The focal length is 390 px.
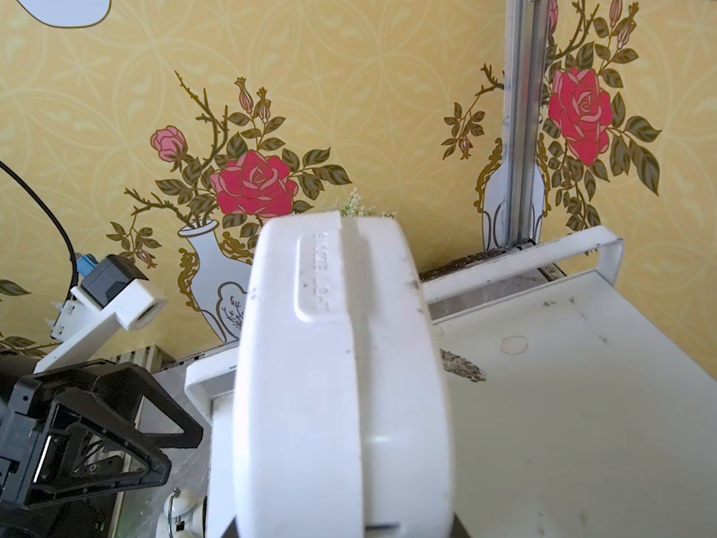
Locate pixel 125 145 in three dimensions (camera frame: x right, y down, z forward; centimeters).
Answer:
(-33.0, -16.1, 55.1)

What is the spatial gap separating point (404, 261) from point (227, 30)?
538 mm

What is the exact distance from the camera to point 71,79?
49.5 centimetres

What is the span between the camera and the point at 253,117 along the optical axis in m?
0.58

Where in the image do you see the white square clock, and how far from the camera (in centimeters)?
[342, 419], 6.5 centimeters

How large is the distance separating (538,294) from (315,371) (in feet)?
0.53

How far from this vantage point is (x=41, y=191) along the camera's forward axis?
1.806 feet

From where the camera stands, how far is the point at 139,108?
0.53 meters

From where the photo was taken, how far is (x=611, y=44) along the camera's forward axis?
48.2 centimetres

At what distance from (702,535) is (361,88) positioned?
58.4 cm

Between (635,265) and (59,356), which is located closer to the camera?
(59,356)

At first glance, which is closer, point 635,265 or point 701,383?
point 701,383

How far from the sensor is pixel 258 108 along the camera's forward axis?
571mm

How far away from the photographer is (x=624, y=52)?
0.47 meters

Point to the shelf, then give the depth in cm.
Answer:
(614, 432), 14.3 cm

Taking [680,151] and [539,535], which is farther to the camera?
[680,151]

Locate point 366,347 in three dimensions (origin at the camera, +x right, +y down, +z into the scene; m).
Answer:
(0.001, 0.014, 0.072)

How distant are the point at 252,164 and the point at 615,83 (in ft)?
1.58

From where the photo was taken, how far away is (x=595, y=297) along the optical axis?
0.19 meters
